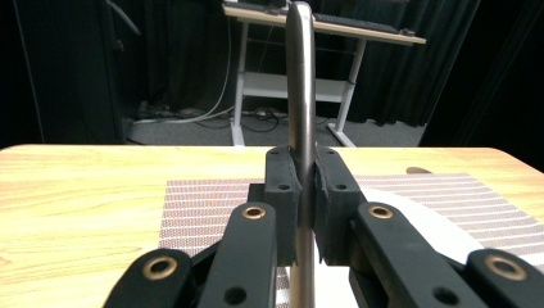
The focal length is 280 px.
Input: How far back from the lens is the slim metal utensil at [302, 84]?
[1] 13.4cm
[2] 6.3cm
[3] 4.3cm
[4] 9.2cm
Output: 4
Input: What distance separates point [191, 184] from the camera?
[1] 153.4cm
[2] 70.2cm
[3] 14.7cm
[4] 32.1cm
Output: 4
Input: Between point [110, 35] and point [303, 257], which is nearer the lens?
[1] point [110, 35]
[2] point [303, 257]
Output: 2
Input: So how far is the slim metal utensil at [302, 84] from point [36, 63]?
[1] 29.6cm
[2] 14.6cm
[3] 121.4cm
[4] 59.9cm
Output: 3
Input: I need the depth offset of point [36, 63] relative to point [91, 207], please.
[1] 124.7cm
[2] 67.4cm
Output: 2
Input: Which is at less depth: point [368, 144] or point [10, 199]?
[1] point [10, 199]
[2] point [368, 144]
Output: 1
Input: Tell me how far it is between point [110, 35] and point [368, 144].
[1] 158.9cm
[2] 89.8cm
Output: 1
